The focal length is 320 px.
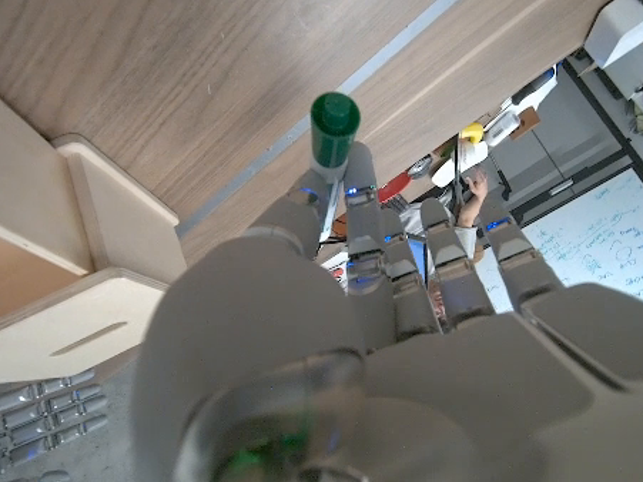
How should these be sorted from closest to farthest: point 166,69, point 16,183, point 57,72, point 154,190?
1. point 16,183
2. point 57,72
3. point 166,69
4. point 154,190

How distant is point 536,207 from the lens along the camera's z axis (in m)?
1.749

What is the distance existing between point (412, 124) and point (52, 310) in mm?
414

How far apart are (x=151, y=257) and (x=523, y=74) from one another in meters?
0.526

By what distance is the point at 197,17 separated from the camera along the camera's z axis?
0.210 meters

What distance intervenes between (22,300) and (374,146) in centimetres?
38.0

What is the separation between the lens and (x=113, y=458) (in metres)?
0.853

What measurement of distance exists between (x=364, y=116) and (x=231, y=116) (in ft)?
0.514

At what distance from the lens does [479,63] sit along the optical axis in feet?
1.249

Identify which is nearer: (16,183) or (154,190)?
(16,183)

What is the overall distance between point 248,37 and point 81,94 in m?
0.114

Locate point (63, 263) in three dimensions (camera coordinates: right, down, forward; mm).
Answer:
(-149, 12, 195)

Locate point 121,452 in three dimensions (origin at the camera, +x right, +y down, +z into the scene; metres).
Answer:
(-0.529, 0.523, 0.866)

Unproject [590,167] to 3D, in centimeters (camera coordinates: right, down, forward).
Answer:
(147.6, -36.7, 163.7)

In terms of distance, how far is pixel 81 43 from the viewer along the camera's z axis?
0.197 metres

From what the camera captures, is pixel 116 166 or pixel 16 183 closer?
pixel 16 183

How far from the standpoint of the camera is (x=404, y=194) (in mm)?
1175

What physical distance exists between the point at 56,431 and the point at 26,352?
0.266 m

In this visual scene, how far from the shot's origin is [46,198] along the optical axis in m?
0.202

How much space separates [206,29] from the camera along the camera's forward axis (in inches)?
8.57

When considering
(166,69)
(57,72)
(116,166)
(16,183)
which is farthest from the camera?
(116,166)

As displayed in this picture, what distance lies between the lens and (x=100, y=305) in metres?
0.230
